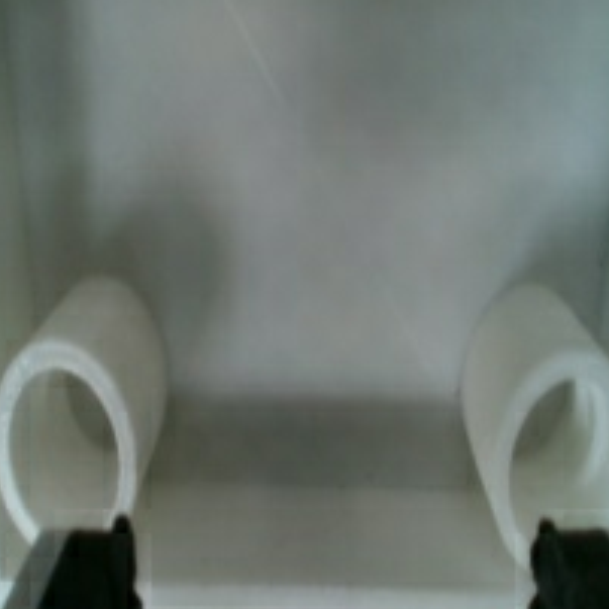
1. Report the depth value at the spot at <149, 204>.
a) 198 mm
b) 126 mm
b) 126 mm
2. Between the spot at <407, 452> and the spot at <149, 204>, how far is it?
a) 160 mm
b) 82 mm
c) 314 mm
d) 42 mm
b) 82 mm
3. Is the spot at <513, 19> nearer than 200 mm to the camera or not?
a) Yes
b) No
a) Yes
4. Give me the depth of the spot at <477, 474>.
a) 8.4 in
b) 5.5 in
b) 5.5 in
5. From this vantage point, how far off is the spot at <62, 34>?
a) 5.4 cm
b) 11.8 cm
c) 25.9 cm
b) 11.8 cm
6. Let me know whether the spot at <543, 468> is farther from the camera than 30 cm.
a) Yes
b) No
b) No
